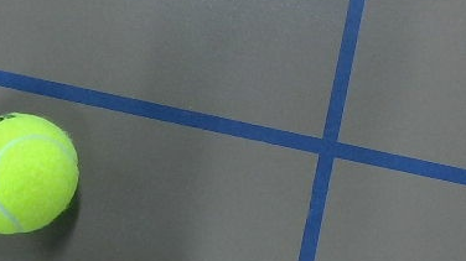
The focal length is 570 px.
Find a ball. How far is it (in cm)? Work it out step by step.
Pixel: (14, 171)
Endpoints: (13, 113), (13, 233)
Size in pixels = 233 - 113 = 120 px
Real size: about 6.6 cm
Depth = focal length * real size / size in pixels = 570 * 6.6 / 120 = 31.4 cm
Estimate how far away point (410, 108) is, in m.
0.378
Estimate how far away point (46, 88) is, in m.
0.371
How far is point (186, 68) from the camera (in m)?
0.376
